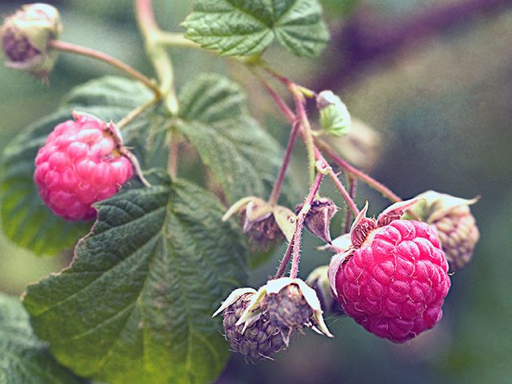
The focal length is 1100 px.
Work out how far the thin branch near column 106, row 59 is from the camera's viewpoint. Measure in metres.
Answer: That's 0.182 metres.
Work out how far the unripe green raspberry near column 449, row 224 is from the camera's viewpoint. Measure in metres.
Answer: That's 0.175 metres.
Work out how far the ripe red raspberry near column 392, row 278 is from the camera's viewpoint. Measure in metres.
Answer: That's 0.157 metres.
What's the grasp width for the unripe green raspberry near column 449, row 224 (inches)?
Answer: 0.3 inches
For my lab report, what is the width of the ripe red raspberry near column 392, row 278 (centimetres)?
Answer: 1.8 centimetres
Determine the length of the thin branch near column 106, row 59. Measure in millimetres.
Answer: I make the thin branch near column 106, row 59 about 20 millimetres.
